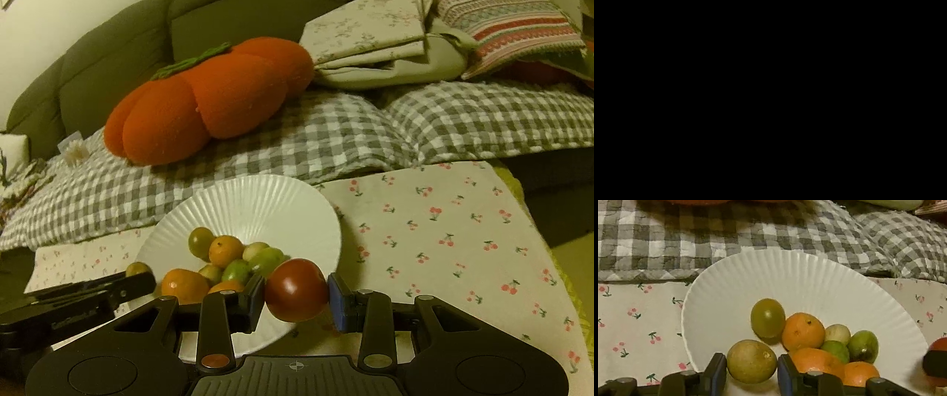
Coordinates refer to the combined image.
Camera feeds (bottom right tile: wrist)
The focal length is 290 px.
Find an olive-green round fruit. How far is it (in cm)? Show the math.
Pixel: (767, 318)
Edges: (767, 298), (767, 339)
Size in the image = 339 - 298 = 41 px
Actual size: about 3.3 cm
Distance = focal length * actual size / size in the image = 290 * 3.3 / 41 = 23.3 cm
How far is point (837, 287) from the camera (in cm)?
28.7
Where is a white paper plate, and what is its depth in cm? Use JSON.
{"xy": [834, 281], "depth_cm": 29.0}
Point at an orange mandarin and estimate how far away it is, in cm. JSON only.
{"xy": [803, 332], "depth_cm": 22.5}
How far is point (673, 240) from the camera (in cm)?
27.2
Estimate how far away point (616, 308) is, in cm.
23.1
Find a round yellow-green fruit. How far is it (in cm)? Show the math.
Pixel: (751, 360)
Edges: (751, 339), (751, 384)
Size in the image = 384 - 339 = 45 px
Actual size: about 2.4 cm
Distance = focal length * actual size / size in the image = 290 * 2.4 / 45 = 15.5 cm
